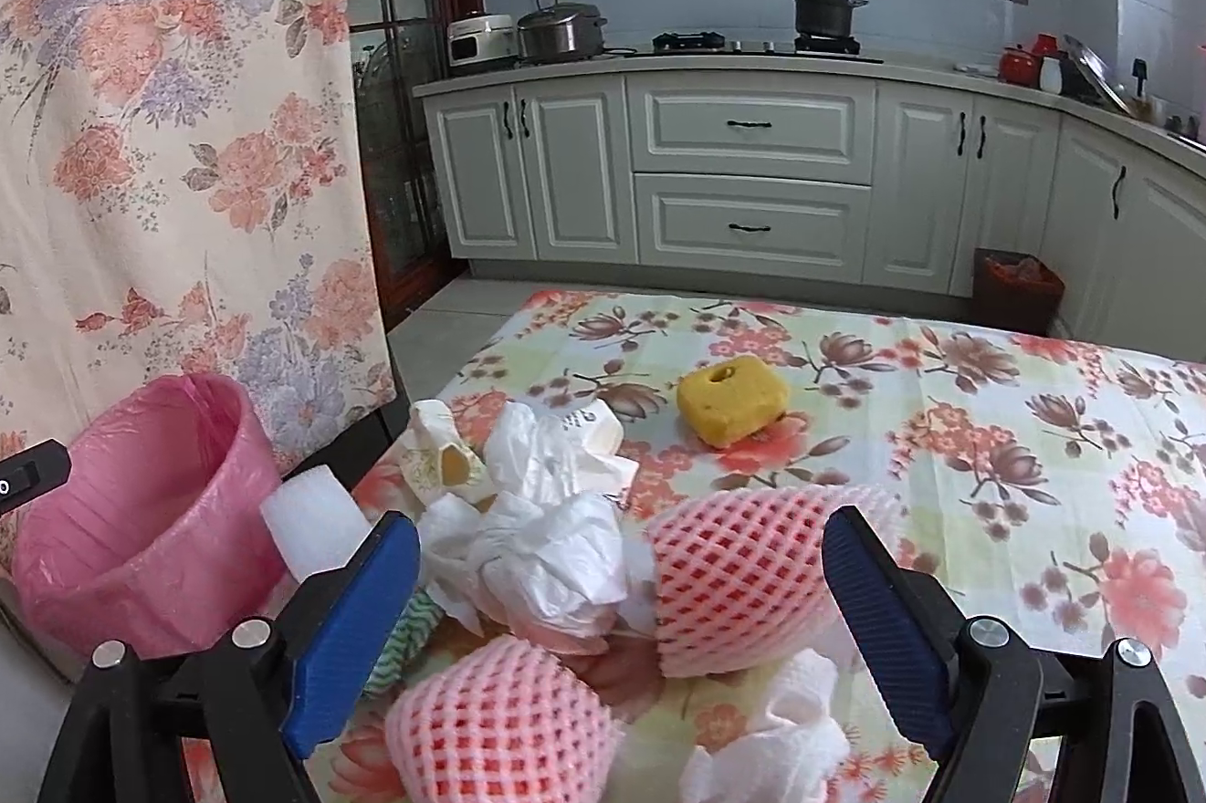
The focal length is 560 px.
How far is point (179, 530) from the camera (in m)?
0.229
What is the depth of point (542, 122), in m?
1.695
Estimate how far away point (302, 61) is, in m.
0.533
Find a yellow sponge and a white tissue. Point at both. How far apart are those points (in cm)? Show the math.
Yellow sponge: pixel (728, 399), depth: about 36.2 cm
White tissue: pixel (317, 523), depth: about 25.7 cm
Gap in the image plane: about 23.7 cm
Depth gap = 36.2 - 25.7 = 10.5 cm
Distance = sqrt(gap in the image plane^2 + depth gap^2) = sqrt(23.7^2 + 10.5^2) = 25.9 cm
